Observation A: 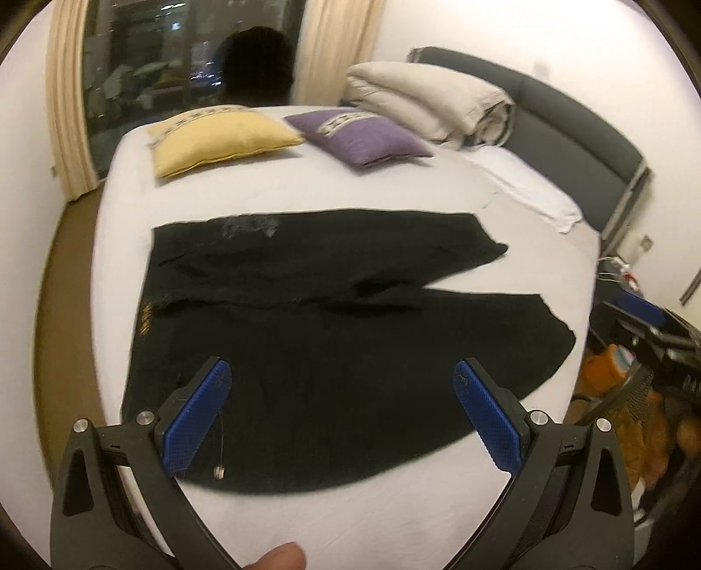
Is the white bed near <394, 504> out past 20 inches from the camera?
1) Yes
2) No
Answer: 2) No
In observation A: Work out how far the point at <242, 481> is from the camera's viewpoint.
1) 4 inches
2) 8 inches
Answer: 2) 8 inches
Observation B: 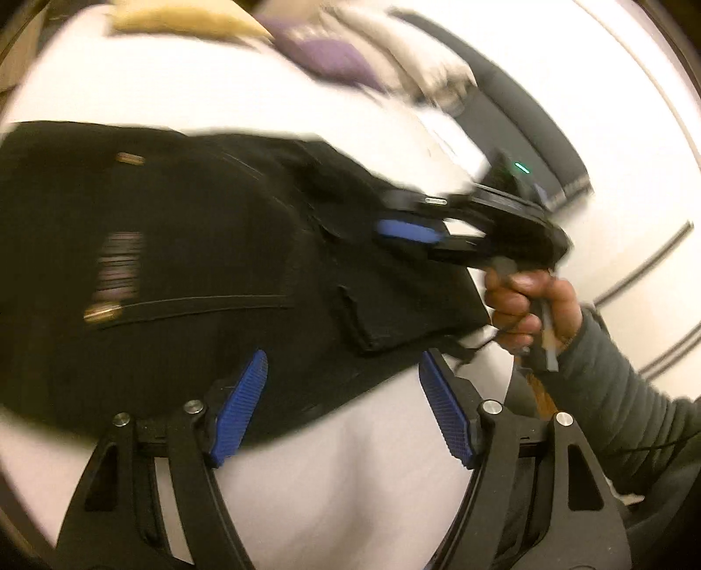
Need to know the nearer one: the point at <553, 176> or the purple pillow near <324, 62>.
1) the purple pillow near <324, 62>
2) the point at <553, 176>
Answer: 1) the purple pillow near <324, 62>
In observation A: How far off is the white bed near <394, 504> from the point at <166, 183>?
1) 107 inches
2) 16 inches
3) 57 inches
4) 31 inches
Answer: 4) 31 inches
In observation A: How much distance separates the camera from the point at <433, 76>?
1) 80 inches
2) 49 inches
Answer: 2) 49 inches
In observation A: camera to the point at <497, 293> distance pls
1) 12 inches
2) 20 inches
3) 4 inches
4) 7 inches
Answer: 2) 20 inches
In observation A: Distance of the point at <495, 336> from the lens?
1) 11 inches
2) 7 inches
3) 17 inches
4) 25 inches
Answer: 3) 17 inches
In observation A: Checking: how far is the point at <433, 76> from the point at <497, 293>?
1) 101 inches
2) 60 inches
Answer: 2) 60 inches
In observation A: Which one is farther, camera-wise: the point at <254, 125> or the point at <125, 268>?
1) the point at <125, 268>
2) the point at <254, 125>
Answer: 2) the point at <254, 125>
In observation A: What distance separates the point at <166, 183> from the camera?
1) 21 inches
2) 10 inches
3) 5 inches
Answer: 1) 21 inches
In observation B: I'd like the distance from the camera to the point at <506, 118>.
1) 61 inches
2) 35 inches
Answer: 1) 61 inches
